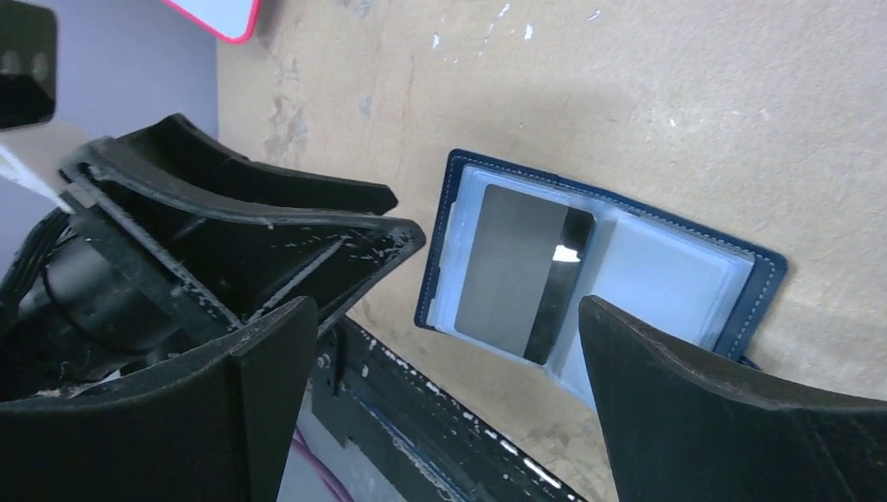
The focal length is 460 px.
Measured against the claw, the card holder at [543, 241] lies right.
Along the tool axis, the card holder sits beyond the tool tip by 6.2 cm.
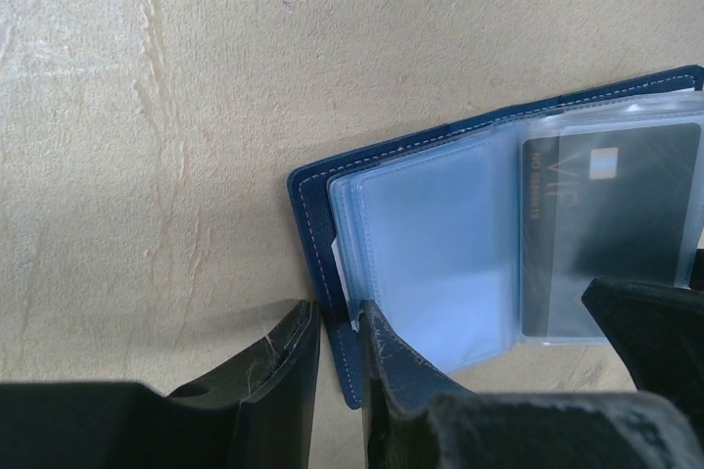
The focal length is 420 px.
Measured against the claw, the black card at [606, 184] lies right.
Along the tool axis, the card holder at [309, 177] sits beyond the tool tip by 2.2 cm.
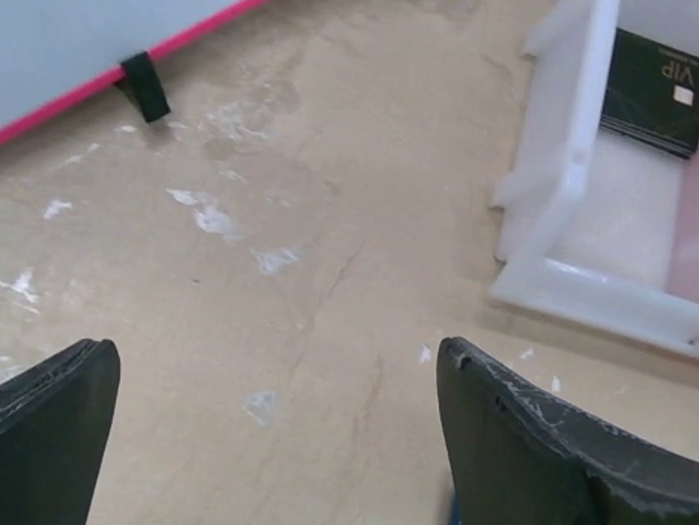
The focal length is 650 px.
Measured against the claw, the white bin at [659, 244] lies right.
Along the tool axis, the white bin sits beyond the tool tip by 15.5 cm.
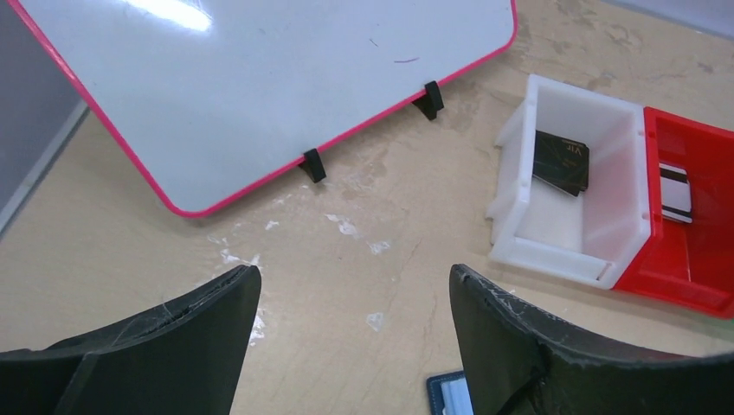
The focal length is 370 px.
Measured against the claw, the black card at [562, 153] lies right.
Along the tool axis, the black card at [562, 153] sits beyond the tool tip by 24.4 cm.
